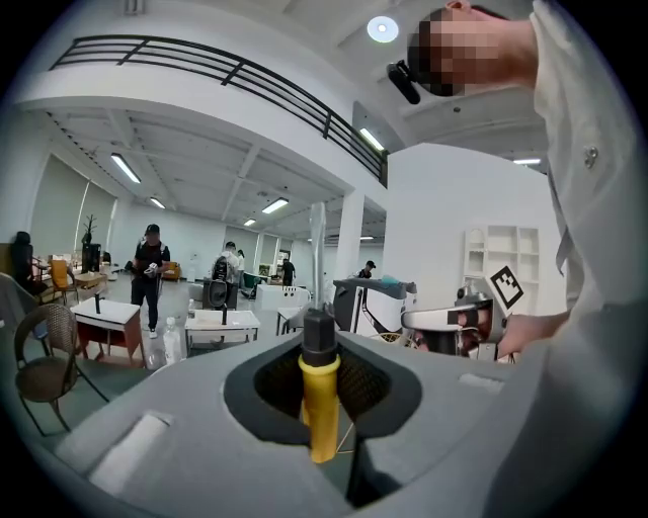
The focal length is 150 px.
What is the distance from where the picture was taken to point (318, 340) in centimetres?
7.6

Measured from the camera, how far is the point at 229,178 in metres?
2.59

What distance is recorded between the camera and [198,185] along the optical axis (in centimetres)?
281.2

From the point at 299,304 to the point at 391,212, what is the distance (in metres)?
3.59

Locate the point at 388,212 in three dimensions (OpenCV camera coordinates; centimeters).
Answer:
(132.6, -84.7, 279.6)

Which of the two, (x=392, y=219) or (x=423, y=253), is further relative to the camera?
(x=392, y=219)

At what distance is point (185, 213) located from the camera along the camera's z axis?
4084 millimetres

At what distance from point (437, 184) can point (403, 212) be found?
78.4 cm

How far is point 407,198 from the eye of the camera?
98.59 inches

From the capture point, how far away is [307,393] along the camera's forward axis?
0.08 m

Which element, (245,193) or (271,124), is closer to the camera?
(271,124)

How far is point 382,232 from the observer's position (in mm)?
4807

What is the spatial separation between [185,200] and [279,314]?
4726 millimetres

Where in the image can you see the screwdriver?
[322,405]

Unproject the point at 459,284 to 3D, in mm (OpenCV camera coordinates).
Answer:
(1919, 401, 1675)

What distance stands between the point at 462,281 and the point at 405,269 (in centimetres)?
91.0

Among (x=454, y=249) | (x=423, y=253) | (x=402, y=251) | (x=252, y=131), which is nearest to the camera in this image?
(x=252, y=131)

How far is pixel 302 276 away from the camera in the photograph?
19.993 feet
